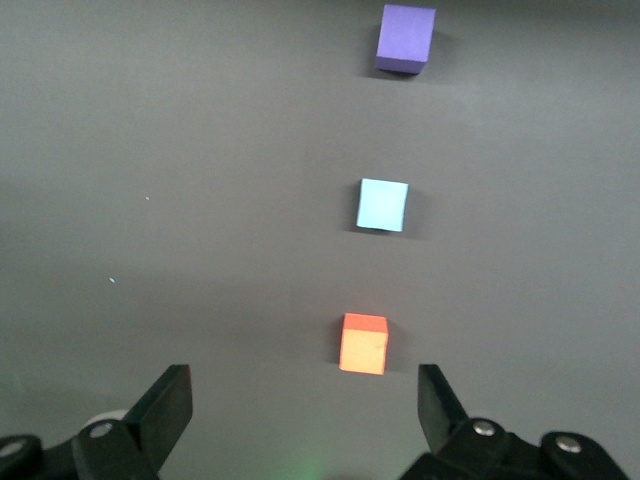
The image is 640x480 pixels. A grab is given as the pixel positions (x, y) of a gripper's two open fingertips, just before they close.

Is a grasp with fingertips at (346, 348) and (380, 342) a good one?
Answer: No

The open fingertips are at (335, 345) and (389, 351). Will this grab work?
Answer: Yes

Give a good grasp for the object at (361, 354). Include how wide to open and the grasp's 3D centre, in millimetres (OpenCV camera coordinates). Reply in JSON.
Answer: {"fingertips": [[335, 338], [391, 344]], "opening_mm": 82, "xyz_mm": [60, 149, 574]}

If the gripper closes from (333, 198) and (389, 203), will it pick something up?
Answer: No

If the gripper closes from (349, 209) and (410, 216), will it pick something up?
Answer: Yes

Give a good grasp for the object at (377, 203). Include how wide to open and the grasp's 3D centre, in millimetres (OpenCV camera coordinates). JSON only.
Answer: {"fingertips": [[353, 200], [409, 207]], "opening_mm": 79, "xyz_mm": [82, -53, 542]}

